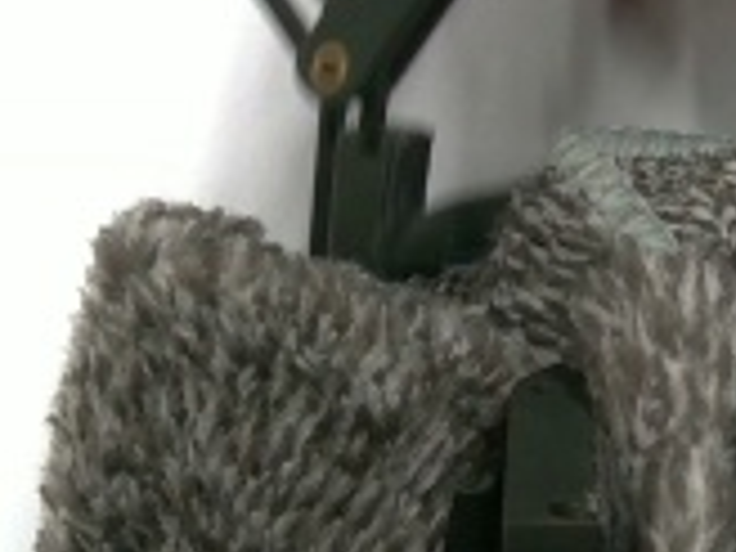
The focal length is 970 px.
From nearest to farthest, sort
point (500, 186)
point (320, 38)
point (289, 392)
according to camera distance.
1. point (289, 392)
2. point (320, 38)
3. point (500, 186)

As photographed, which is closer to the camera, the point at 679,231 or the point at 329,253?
the point at 679,231

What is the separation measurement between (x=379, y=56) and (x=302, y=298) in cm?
6.0

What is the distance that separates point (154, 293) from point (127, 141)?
0.370ft

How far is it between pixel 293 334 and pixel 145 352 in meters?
0.01

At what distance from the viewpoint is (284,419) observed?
0.285ft

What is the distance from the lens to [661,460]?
73mm

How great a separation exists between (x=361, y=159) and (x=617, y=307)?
0.07m

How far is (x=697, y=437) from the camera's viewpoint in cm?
7.4

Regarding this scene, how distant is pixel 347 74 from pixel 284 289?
60 mm

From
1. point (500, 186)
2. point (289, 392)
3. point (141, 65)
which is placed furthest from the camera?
point (141, 65)

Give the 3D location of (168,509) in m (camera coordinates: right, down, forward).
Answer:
(-0.018, 0.021, 0.091)

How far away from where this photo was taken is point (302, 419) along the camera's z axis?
0.09 metres

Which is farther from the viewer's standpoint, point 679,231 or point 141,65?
point 141,65

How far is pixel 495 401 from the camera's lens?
88 millimetres

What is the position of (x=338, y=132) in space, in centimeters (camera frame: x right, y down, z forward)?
(-0.4, -2.1, 14.9)

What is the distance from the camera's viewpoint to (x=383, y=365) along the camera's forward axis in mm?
86

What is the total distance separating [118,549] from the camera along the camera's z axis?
9.4 cm

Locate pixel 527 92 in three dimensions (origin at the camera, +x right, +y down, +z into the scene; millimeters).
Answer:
(32, -36, 193)

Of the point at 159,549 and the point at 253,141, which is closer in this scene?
the point at 159,549

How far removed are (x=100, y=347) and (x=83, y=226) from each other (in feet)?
0.33

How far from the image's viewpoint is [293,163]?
190mm

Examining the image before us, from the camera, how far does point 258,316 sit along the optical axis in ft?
0.29
